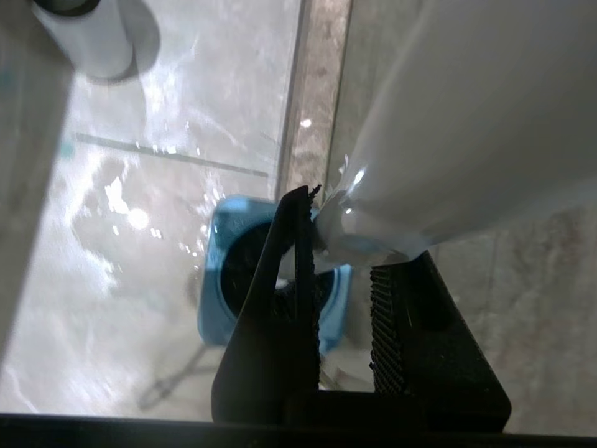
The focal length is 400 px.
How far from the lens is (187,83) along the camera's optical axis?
16.81 inches

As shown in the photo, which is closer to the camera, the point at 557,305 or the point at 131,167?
the point at 131,167

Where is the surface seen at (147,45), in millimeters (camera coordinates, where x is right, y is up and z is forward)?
(-158, 186, 419)

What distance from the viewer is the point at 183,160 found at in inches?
16.65

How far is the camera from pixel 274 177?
444mm

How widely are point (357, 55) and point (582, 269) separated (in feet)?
1.465

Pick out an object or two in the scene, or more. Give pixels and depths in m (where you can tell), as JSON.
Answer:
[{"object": "handle", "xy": [461, 155]}, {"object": "holder", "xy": [215, 274], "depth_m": 0.265}]

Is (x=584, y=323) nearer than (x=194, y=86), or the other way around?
(x=194, y=86)

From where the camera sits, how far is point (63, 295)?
1.282 ft

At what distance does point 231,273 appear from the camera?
10.50 inches

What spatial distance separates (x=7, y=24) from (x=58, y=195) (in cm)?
17.4

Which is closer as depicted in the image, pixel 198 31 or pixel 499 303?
pixel 198 31

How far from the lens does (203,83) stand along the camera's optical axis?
43.1 cm

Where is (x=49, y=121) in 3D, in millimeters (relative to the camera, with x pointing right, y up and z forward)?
(-245, 100, 395)

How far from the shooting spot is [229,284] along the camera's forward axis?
0.873 feet

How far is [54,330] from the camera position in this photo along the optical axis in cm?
38.7

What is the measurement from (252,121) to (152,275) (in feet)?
0.640

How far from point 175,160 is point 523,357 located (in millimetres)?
511
